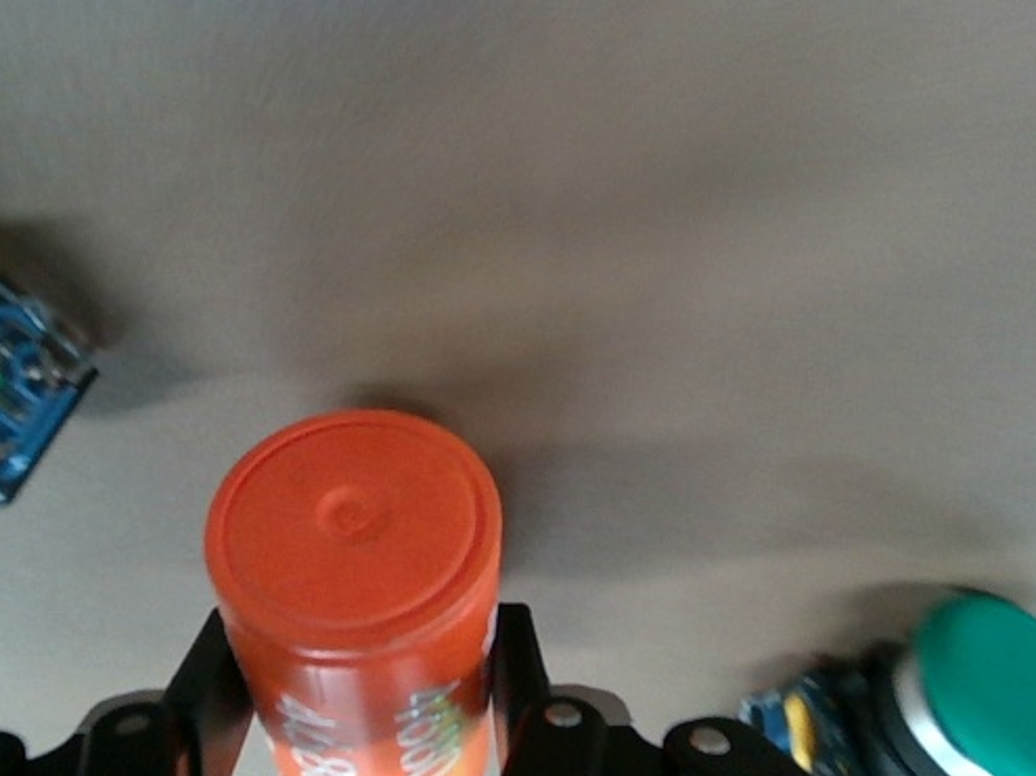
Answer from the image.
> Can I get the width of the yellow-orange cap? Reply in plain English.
Just about 45 mm.
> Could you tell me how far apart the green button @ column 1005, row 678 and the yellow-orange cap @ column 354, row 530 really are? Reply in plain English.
~120 mm
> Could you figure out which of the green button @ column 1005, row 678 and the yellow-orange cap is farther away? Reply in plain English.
I think the green button.
